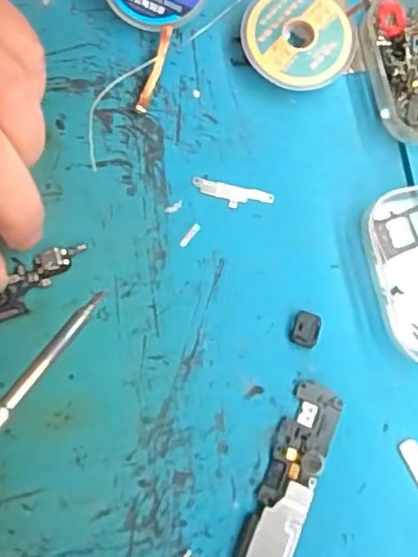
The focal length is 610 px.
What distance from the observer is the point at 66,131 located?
0.234 meters

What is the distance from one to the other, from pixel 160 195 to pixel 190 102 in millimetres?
40

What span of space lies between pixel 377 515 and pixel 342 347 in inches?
2.18

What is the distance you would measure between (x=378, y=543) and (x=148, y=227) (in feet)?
0.440

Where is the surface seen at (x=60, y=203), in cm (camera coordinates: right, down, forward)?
(-5.8, -3.0, 23.3)

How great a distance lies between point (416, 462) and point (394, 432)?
0.47 inches

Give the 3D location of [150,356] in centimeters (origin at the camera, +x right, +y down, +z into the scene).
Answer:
(-2.2, 2.6, 23.7)

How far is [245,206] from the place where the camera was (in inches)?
9.42

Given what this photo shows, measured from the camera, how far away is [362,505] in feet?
0.793

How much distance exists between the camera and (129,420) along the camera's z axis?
0.236 m

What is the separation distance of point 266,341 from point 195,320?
27mm

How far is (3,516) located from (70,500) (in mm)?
23

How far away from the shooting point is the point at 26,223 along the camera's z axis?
209 mm

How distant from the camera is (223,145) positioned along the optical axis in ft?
0.787

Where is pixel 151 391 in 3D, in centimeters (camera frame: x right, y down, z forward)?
(-2.1, 3.8, 23.7)

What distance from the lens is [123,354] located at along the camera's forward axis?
0.236 meters

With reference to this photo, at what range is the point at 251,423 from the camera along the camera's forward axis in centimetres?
24.0

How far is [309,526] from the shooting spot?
0.240 metres
